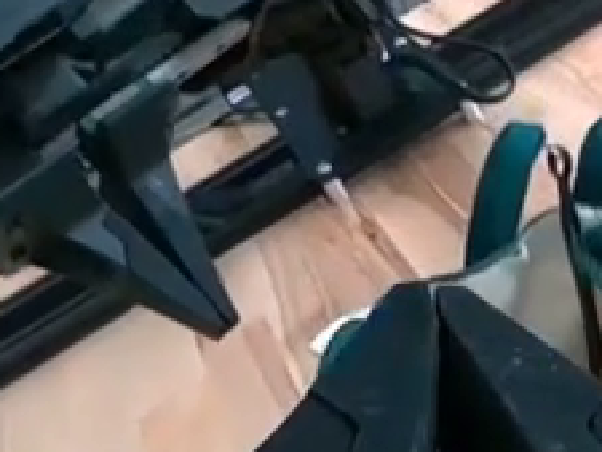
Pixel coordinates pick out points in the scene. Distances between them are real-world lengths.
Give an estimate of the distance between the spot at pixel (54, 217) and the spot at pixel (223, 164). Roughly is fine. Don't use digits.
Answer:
seventeen inches
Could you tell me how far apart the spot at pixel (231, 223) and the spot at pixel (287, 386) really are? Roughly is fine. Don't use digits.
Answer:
six inches
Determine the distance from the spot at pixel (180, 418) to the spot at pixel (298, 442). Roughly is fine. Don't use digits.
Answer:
seventeen inches
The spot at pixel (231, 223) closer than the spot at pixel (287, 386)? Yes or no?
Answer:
no
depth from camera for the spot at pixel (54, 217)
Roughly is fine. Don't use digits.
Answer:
ten inches
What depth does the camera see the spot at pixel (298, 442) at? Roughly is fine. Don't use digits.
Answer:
three inches
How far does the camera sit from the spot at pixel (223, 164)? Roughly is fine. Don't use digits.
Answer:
twenty-seven inches
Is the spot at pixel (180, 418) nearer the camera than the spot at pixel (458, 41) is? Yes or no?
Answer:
yes
